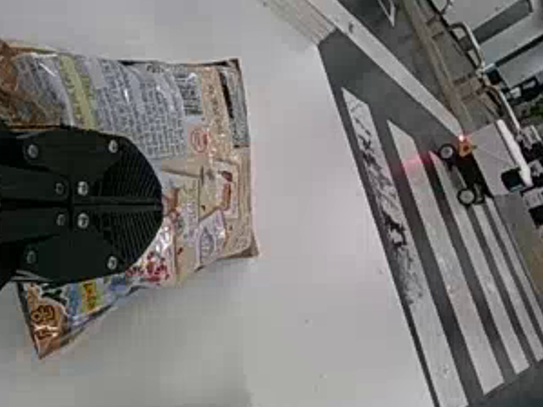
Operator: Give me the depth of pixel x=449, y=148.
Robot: 4302 millimetres from the camera.
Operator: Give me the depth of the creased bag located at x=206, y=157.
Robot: 282 millimetres from the camera.
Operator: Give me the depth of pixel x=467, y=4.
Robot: 11348 millimetres from the camera.
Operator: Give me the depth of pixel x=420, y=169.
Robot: 3614 millimetres from the camera.
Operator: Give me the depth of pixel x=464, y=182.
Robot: 4694 millimetres from the camera.
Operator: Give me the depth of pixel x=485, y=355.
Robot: 2901 millimetres from the camera.
